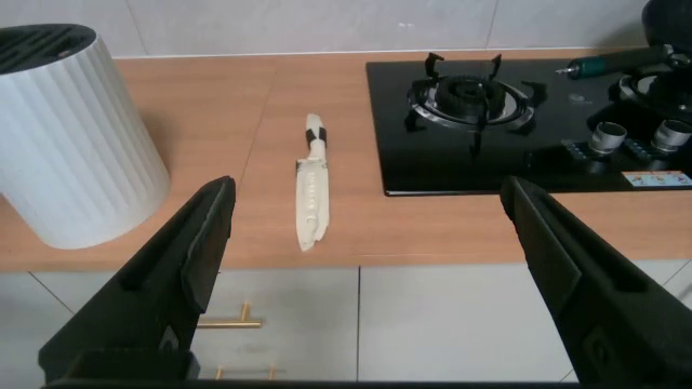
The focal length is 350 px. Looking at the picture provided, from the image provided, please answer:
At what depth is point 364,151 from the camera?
534 mm

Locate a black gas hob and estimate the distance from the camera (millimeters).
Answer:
(519, 108), 609 millimeters

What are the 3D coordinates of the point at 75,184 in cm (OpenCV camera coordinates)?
(-26.3, -1.0, 34.0)

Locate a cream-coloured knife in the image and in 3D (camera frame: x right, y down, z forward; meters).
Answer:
(311, 197), at (-0.043, 0.003, 0.439)

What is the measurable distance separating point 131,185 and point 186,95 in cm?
33.9

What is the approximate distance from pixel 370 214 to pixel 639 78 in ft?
1.946

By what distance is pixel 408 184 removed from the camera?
1.560ft

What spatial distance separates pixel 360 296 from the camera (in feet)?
1.573

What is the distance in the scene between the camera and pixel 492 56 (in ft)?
2.616

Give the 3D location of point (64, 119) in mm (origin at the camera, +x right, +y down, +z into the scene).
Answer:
(-247, -66, 308)

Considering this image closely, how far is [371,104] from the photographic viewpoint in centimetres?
63.3

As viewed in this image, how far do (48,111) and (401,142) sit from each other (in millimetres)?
417

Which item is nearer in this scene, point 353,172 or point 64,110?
point 64,110

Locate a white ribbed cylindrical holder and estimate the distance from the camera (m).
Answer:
[70, 136], 0.317 m

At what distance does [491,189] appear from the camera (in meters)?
0.470

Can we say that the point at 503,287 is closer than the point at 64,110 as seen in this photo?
No

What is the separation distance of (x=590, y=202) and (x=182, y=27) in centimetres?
85.4

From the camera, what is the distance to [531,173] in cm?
49.4

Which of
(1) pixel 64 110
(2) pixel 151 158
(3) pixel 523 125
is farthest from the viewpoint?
(3) pixel 523 125

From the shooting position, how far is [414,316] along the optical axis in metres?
0.527
